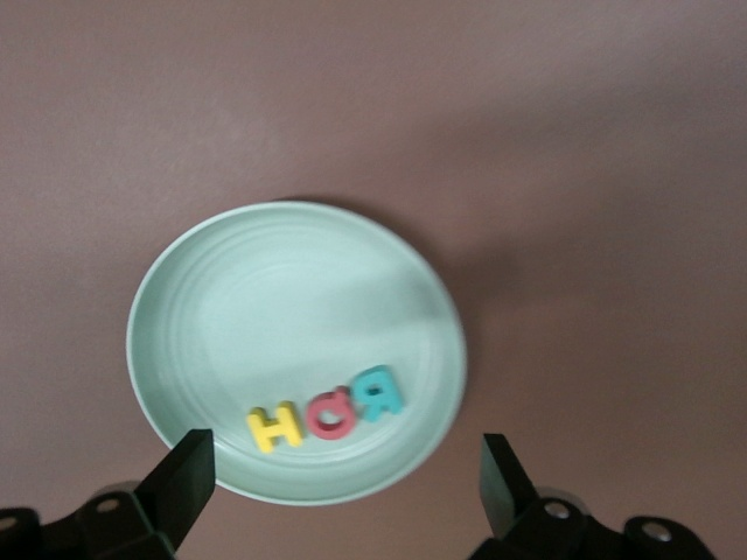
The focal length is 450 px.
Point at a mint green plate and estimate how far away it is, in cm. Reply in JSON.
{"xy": [276, 300], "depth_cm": 27.9}
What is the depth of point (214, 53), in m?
0.24
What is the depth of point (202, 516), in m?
0.33
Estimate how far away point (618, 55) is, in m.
0.24
